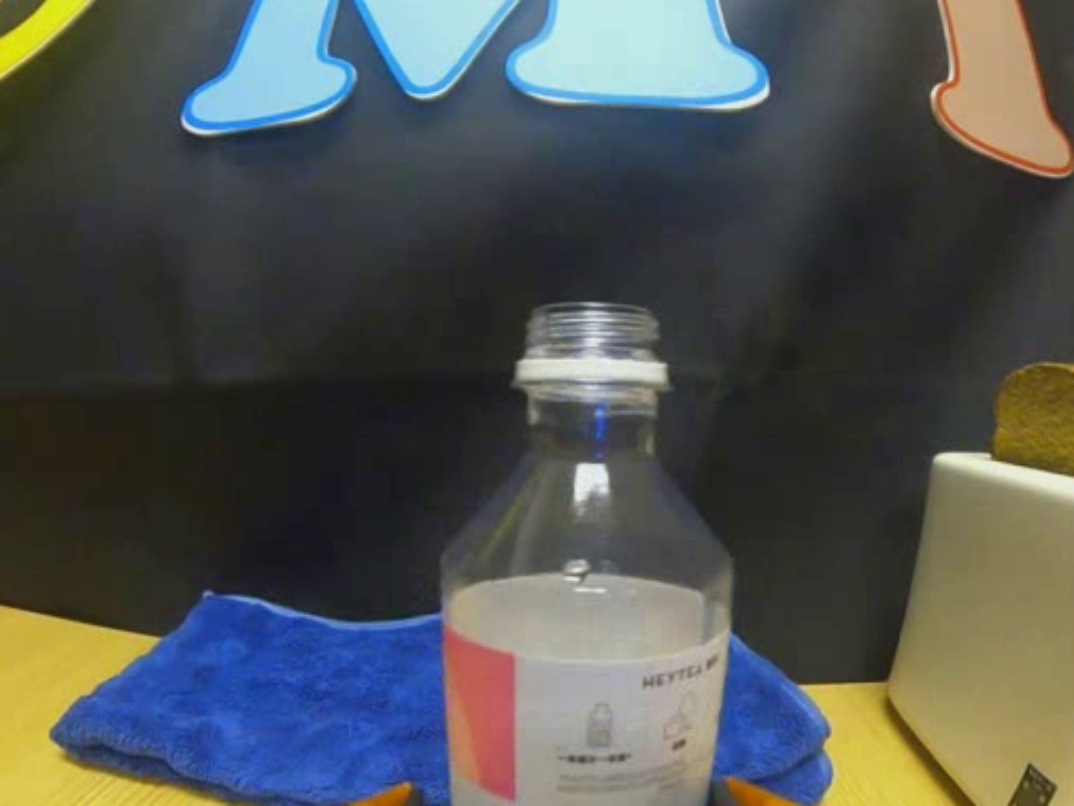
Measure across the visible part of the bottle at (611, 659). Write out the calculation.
Real size ~ 4.9 cm
Edges: (445, 659), (726, 659)
Size in pixels = 726 - 445 = 281 px
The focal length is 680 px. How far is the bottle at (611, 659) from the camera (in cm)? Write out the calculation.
Distance from the camera = focal length * real size / size in pixels = 680 * 4.9 / 281 = 11.9 cm
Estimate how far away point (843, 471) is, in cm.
36.6
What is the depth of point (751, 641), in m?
0.39
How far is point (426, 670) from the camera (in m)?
0.32
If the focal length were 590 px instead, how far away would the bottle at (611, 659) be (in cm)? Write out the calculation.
Distance from the camera = focal length * real size / size in pixels = 590 * 4.9 / 281 = 10.3 cm
